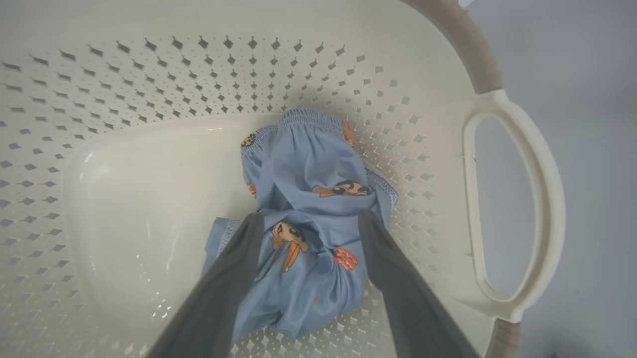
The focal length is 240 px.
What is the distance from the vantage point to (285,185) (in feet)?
0.44

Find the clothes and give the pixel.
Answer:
(308, 198)

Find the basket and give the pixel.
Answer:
[512, 198]
